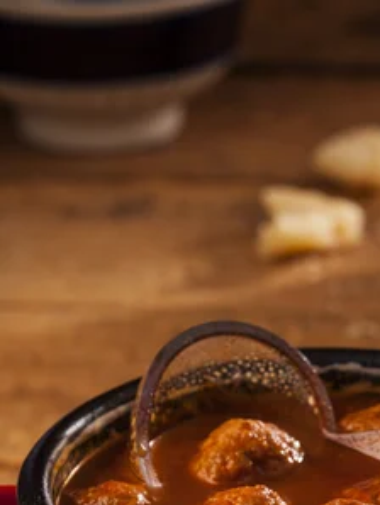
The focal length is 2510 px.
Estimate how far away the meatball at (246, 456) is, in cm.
76.1
